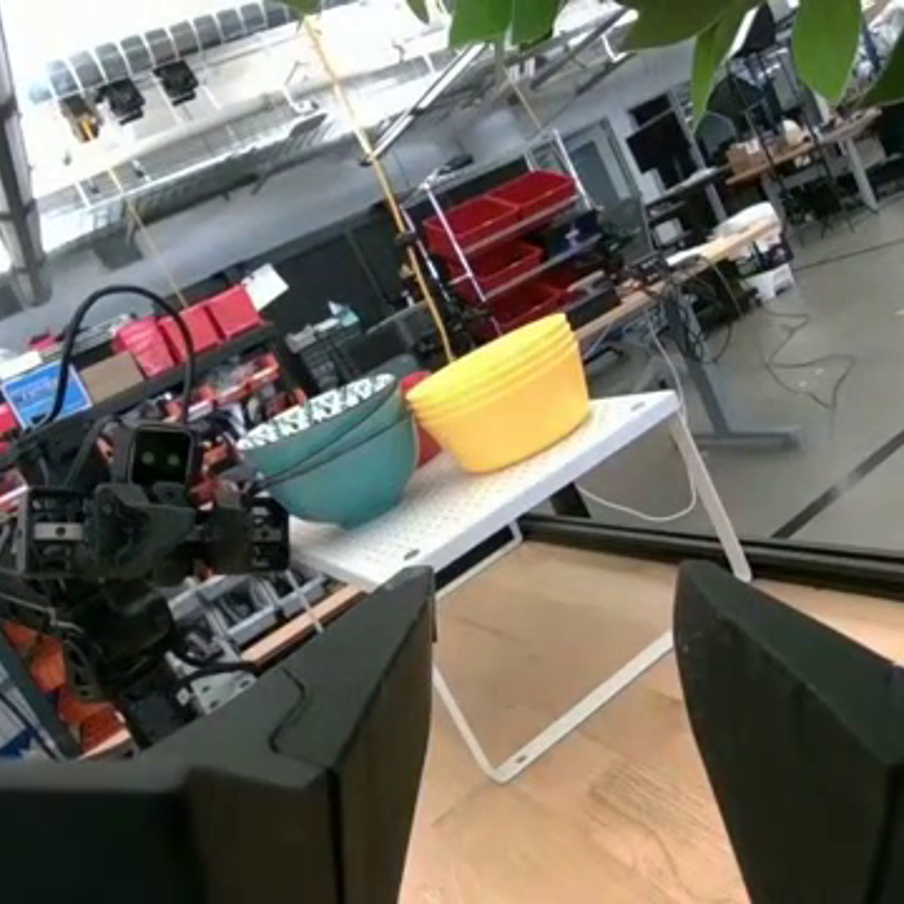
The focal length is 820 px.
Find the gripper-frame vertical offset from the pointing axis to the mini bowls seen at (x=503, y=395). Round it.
down: 8 centimeters
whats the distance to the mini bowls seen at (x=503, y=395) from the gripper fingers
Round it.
39 centimeters
